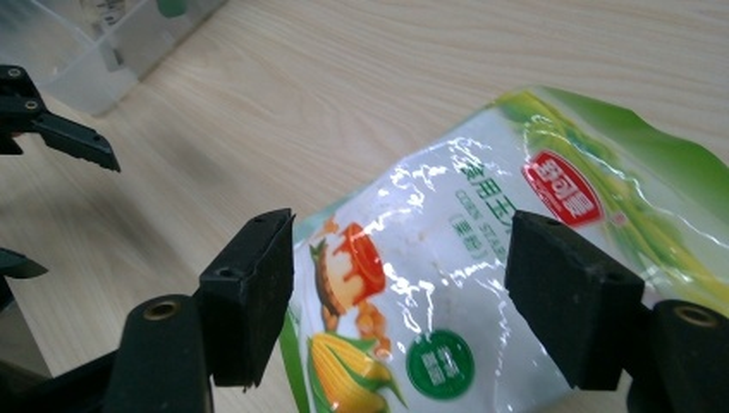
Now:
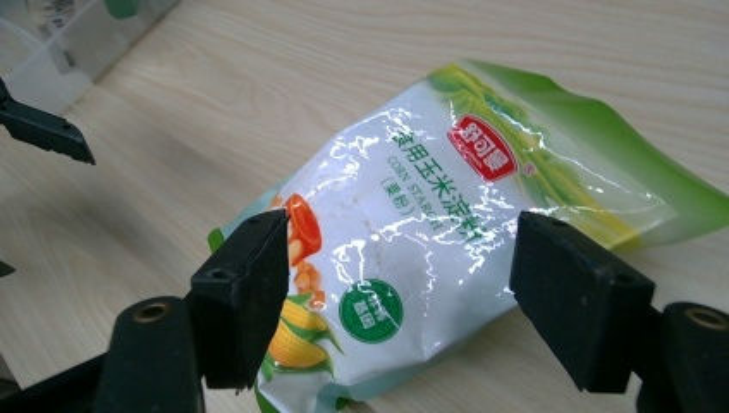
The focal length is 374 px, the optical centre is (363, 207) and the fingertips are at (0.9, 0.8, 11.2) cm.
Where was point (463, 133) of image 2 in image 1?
[539, 170]
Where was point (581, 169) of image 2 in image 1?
[686, 226]
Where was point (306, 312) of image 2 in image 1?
[369, 359]
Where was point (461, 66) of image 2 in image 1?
[537, 94]
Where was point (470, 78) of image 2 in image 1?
[548, 109]
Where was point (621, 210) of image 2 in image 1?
out of view
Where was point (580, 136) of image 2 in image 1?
[679, 186]
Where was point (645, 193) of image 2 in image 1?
out of view
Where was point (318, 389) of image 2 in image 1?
out of view
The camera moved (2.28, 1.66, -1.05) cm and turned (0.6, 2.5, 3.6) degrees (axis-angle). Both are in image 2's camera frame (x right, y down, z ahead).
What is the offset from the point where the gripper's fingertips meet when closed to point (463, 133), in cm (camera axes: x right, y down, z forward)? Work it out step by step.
Match in image 1: (539, 170)
Lens distortion: small
With the camera's turn undone = (539, 170) rotated by (-0.6, -2.5, -3.6) degrees = (517, 164)
Disparity in x = 517 - 463 = 54 px
Pixels from centre = 517 - 363 = 154 px
Depth = (focal length × move right - pixels from centre × move ahead) / disparity = (374 × 2.28 - 154 × (-1.05)) / 54 = (852.72 - (-161.7)) / 54 = 1014.42 / 54 = 18.8 cm
Right of the camera = (x - centre x) × depth / focal length = (463 - 363) × 18.8 / 374 = 5.0 cm
Down from the camera = (y - centre y) × depth / focal length = (133 - 207) × 18.8 / 374 = -3.7 cm
From the fingertips = (right, down, depth) - fingertips = (5.0, -3.7, 18.8) - (0.9, 0.8, 11.2) = (4.1, -4.5, 7.6) cm
Would the fingertips close on that exact spot? no
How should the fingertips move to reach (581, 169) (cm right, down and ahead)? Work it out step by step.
Match in image 1: (686, 226)
Lens distortion: small
With the camera's turn undone = (686, 226) rotated by (-0.6, -2.5, -3.6) degrees = (659, 210)
Disparity in x = 659 - 581 = 78 px
Pixels from centre = 659 - 363 = 296 px
Depth = (focal length × move right - pixels from centre × move ahead) / disparity = (374 × 2.28 - 296 × (-1.05)) / 78 = (852.72 - (-310.8)) / 78 = 1163.52 / 78 = 14.9 cm
Right of the camera = (x - centre x) × depth / focal length = (581 - 363) × 14.9 / 374 = 8.7 cm
Down from the camera = (y - centre y) × depth / focal length = (169 - 207) × 14.9 / 374 = -1.5 cm
From the fingertips = (right, down, depth) - fingertips = (8.7, -1.5, 14.9) - (0.9, 0.8, 11.2) = (7.8, -2.3, 3.7) cm
Would the fingertips close on that exact spot? no
